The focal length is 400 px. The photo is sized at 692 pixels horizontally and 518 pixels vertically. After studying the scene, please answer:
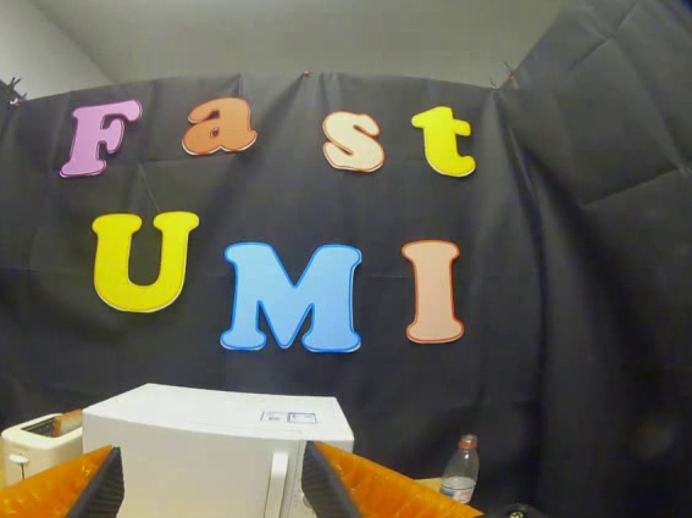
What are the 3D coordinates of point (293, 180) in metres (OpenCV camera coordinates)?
(-0.136, -0.248, 1.088)

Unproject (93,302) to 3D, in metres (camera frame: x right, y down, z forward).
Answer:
(-0.670, 0.130, 0.911)

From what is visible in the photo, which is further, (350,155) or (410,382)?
(350,155)

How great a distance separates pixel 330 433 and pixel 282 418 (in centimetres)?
9.9

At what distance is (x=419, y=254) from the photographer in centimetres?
105.6

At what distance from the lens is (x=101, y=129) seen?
3.557ft

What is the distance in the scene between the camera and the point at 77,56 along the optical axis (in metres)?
2.038

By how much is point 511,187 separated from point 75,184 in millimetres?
1329

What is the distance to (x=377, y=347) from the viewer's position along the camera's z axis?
97.0cm

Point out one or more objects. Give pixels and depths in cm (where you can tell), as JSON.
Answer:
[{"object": "white toaster", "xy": [40, 443], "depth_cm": 41.7}, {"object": "clear plastic bottle", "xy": [460, 469]}, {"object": "white microwave", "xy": [206, 477], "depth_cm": 44.5}]

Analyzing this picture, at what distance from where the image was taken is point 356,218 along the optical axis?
1.070 meters

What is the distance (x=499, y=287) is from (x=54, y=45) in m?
2.908

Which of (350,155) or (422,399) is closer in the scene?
(422,399)

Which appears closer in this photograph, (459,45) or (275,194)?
(275,194)

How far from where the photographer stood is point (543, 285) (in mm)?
1010

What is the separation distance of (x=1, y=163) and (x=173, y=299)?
888mm

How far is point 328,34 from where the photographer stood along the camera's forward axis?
237.9 cm

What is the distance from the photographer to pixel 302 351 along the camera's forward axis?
94.6 cm
